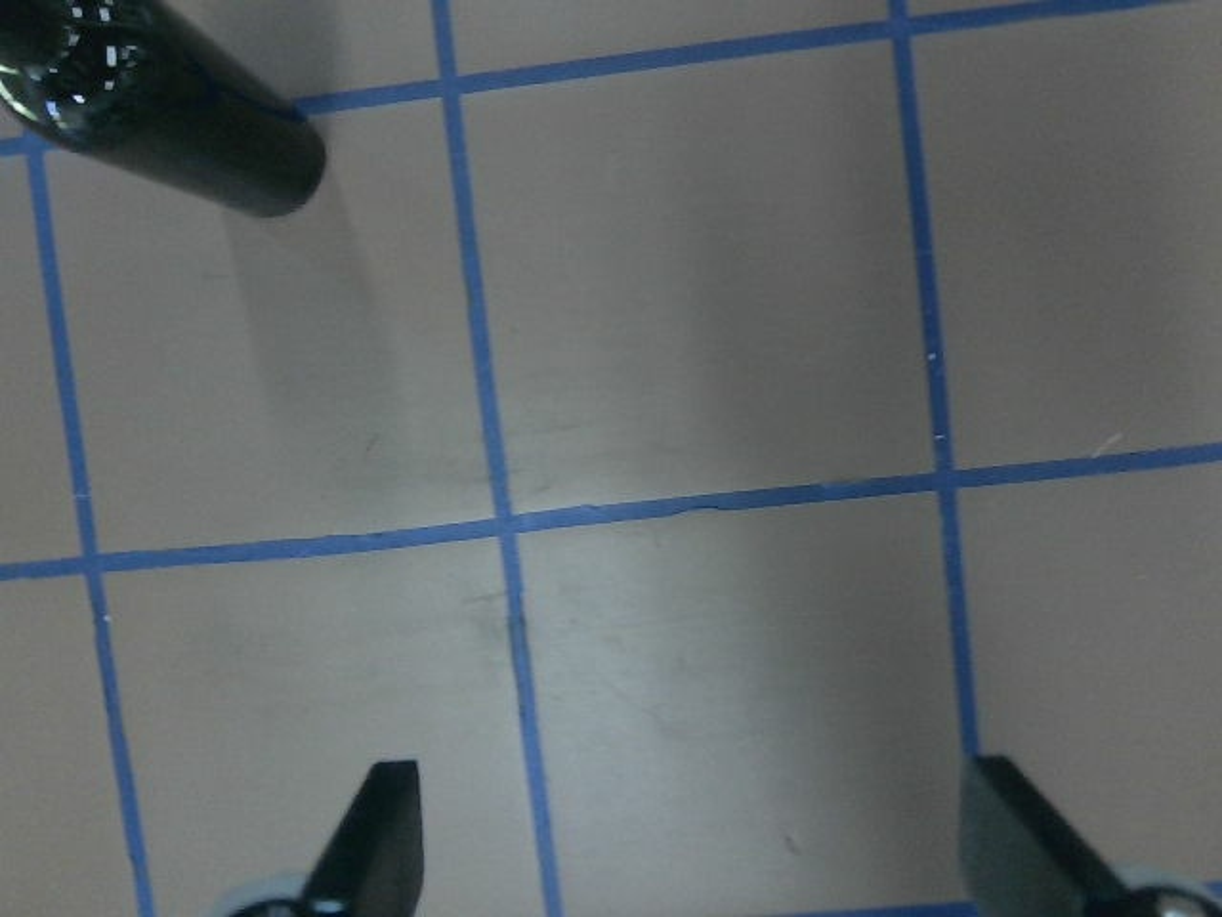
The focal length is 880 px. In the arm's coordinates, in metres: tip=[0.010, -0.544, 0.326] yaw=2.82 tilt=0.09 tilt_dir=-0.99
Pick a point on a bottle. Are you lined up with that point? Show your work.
Bottle: at (117, 81)
Going straight down, the gripper lands at: (680, 535)
Error right in the picture ~ -0.206 m
Error up in the picture ~ 0.193 m
Picture right, in the arm's axes = (cos(yaw), sin(yaw)) = (cos(2.82), sin(2.82)) = (-0.949, 0.316)
Picture up, in the arm's axes = (-sin(yaw), cos(yaw)) = (-0.316, -0.949)
Move = error right * picture right + error up * picture up = -0.206 * (-0.949, 0.316) + 0.193 * (-0.316, -0.949) = (0.135, -0.248) m
Target = tip + move = (0.010, -0.544) + (0.135, -0.248) = (0.145, -0.792) m
Length of the move = sqrt(0.135**2 + (-0.248)**2) = 0.282 m
Lined up (within 0.02 m)? 0.282 >= 0.02, so no
